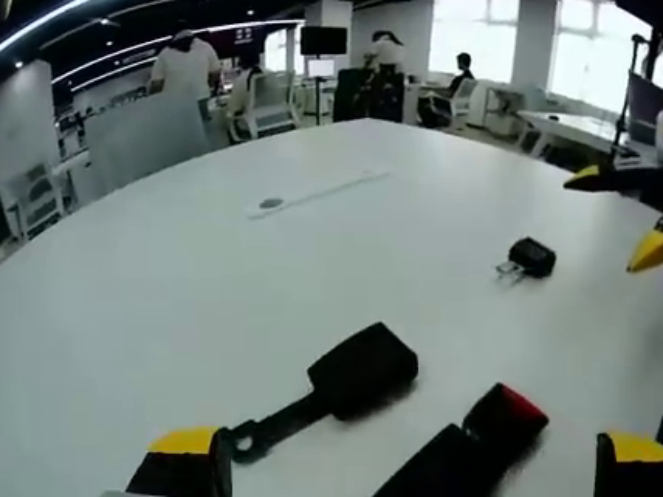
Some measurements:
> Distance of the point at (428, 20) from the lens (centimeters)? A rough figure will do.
Close to 471 centimeters.
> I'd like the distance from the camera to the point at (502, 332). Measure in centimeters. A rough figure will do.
The depth is 26 centimeters.
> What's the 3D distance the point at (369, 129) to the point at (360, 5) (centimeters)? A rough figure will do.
I'd say 642 centimeters.
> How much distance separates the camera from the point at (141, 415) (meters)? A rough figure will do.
0.22 meters.
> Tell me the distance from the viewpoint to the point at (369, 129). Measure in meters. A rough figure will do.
It's about 1.02 meters away.
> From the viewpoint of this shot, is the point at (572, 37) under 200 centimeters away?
no
